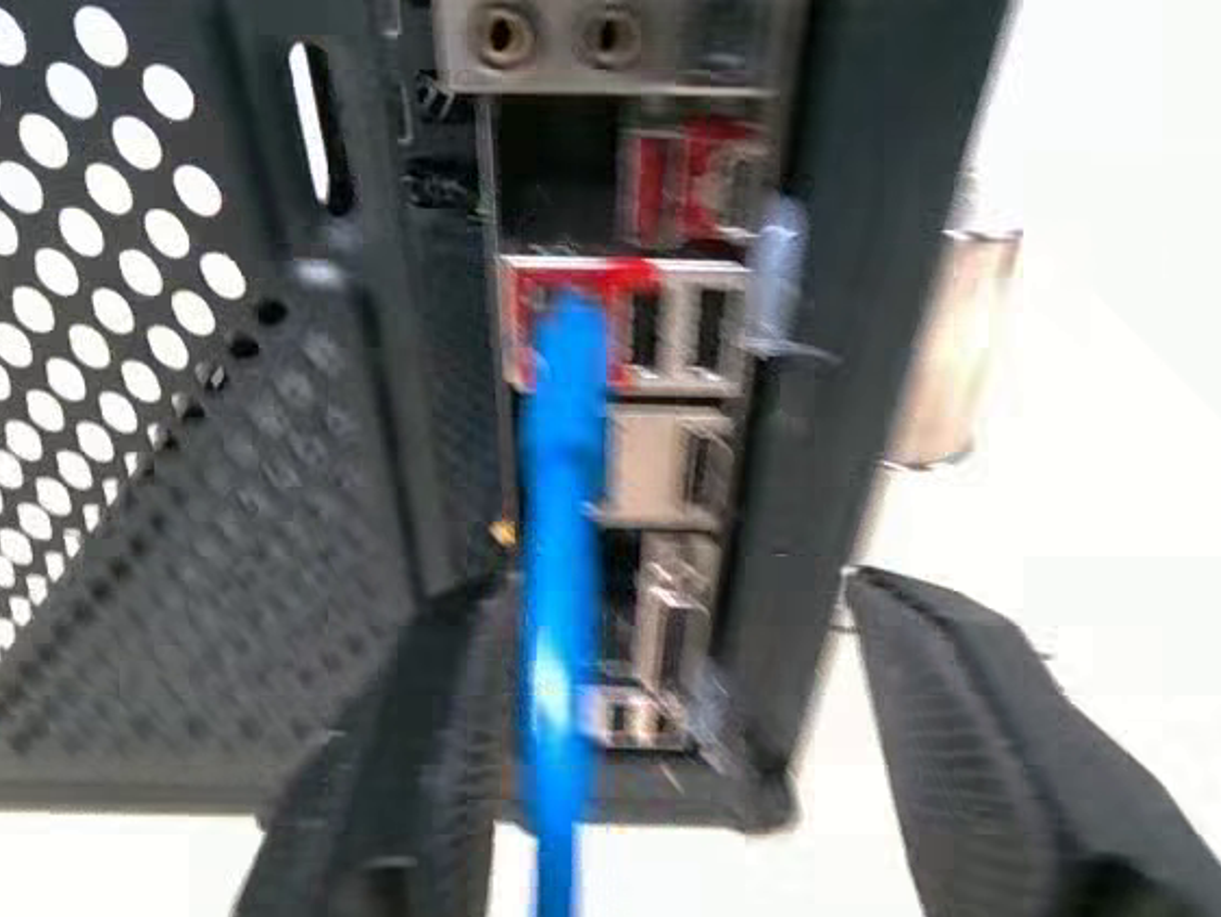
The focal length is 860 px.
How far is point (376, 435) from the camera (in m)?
0.134
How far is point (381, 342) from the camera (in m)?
0.124
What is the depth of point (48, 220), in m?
0.109
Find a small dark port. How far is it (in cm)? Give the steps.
Pixel: (646, 303)
Edges: (645, 294), (645, 368)
Apparent size = 368 − 294 = 74 px
Actual size ≈ 1.1 cm
Distance = focal length × actual size / apparent size = 860 × 1.1 / 74 = 12.8 cm
